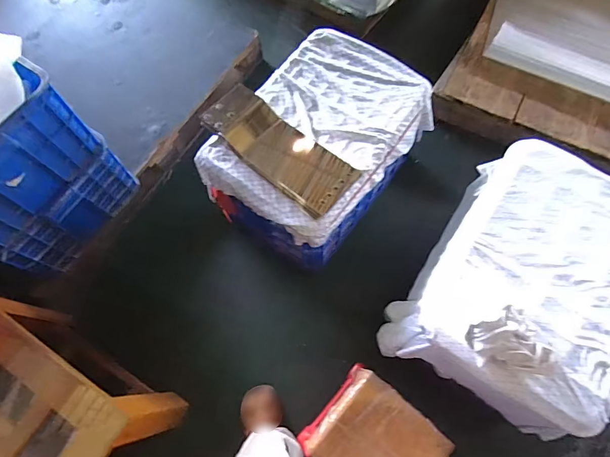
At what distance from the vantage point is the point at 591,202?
948 mm

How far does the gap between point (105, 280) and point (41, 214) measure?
303 millimetres

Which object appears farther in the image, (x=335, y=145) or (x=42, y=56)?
(x=42, y=56)

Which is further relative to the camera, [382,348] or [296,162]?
[382,348]

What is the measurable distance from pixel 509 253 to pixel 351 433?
1.818 ft

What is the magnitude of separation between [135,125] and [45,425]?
3.063 feet

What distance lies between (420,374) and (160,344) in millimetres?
847

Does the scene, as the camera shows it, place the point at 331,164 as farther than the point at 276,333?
No

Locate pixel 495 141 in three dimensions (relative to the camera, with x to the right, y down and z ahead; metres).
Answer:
(0.673, -0.308, 1.380)

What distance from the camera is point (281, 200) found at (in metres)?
0.997

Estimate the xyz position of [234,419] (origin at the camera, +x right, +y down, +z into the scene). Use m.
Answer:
(-0.231, 0.632, 1.289)

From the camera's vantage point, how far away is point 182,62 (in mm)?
1466

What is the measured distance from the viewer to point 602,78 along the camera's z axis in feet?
4.457

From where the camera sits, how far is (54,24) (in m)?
1.505

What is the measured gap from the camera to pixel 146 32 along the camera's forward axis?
5.034 feet

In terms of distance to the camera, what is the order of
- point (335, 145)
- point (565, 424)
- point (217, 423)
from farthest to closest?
1. point (217, 423)
2. point (335, 145)
3. point (565, 424)

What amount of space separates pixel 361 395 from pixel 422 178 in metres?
0.783

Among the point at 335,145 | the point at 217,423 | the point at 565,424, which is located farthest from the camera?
the point at 217,423

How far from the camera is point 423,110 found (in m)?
1.093

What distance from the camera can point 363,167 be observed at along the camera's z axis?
1.011 meters

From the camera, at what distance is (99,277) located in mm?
1192

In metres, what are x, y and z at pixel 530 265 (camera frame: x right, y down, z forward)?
(0.527, 0.086, 0.912)

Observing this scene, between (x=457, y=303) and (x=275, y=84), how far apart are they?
0.757 meters
